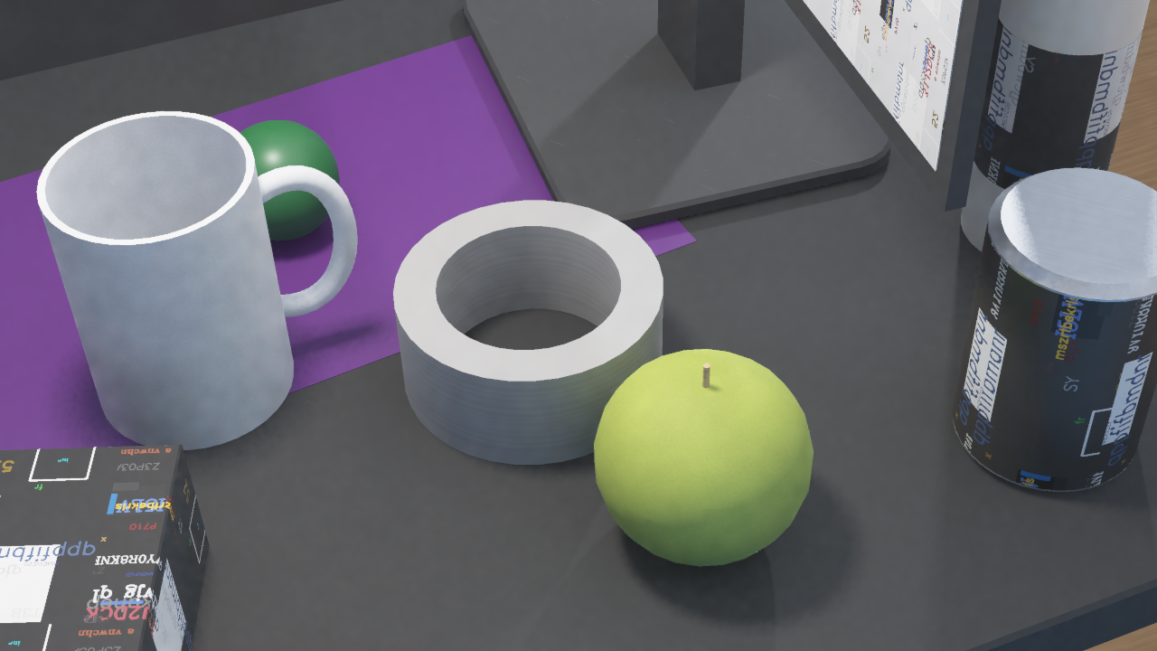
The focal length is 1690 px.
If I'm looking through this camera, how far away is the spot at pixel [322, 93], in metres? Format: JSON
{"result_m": 0.876}
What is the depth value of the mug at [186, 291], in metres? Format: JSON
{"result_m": 0.640}
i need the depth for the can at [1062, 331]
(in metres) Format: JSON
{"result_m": 0.608}
